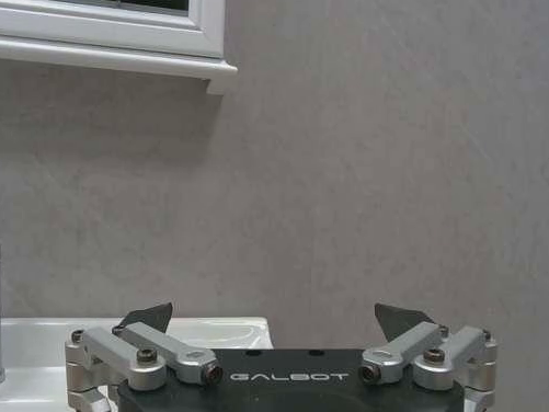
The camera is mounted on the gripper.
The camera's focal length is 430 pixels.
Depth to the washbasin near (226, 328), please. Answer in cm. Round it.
Approx. 66 centimeters.
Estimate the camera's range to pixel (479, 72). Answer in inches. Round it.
Approx. 32 inches.
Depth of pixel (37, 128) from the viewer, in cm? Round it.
Approx. 62 centimeters.
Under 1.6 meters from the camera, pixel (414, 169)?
Yes.
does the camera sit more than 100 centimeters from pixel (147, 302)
No.
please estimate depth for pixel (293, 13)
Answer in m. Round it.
Approx. 0.71 meters.
